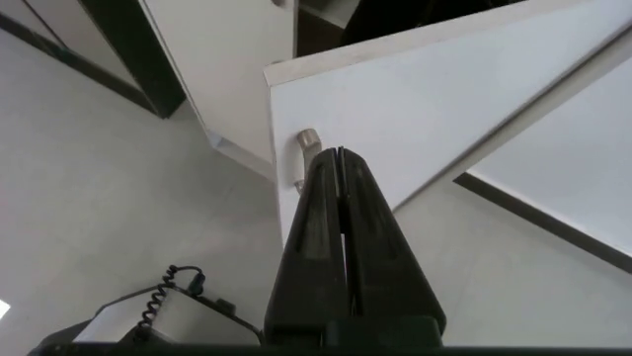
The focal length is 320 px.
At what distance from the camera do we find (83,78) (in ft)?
3.606

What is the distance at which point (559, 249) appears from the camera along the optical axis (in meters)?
1.039

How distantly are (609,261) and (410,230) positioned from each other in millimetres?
651

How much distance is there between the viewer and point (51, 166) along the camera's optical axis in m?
1.003

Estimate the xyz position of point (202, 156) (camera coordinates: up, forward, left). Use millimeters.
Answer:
(67, 1039, 352)

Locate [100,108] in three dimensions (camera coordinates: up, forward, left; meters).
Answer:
(0.231, 1.070, 0.706)

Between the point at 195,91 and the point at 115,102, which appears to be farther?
the point at 115,102

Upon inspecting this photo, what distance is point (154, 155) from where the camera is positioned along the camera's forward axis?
1031mm

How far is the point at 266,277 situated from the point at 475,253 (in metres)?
0.670

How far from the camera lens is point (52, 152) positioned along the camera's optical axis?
101.7 cm

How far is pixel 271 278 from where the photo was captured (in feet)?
3.102

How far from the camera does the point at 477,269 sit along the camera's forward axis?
1.023m

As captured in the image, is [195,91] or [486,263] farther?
[486,263]

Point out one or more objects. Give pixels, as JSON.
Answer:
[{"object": "handle", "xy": [303, 148]}]

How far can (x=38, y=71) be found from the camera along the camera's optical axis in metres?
1.098

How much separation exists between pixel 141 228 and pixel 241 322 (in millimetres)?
416

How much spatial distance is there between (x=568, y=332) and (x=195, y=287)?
113.1 cm
